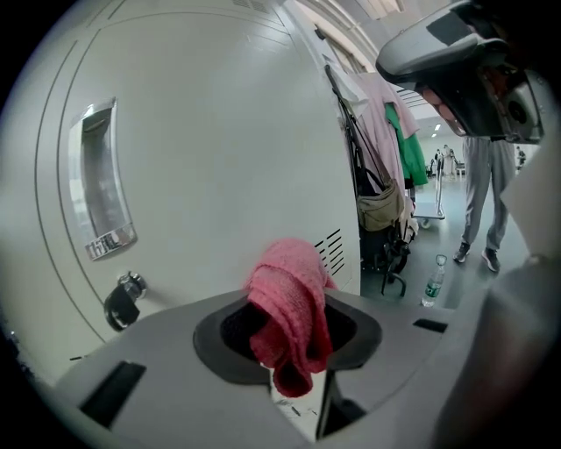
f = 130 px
> Say whether the spot at pixel (347, 107) is located less than 0.2 meters from the camera that shot this. True or false?
false
> I'd like the distance from the camera to the spot at pixel (312, 216). Measure in m.
0.138 meters
> How far away from the viewer does the spot at pixel (334, 238) sit? Measure in m.
0.163 meters
> how about the spot at pixel (203, 141), is it farther than 0.04 meters from the camera
True or false?
true
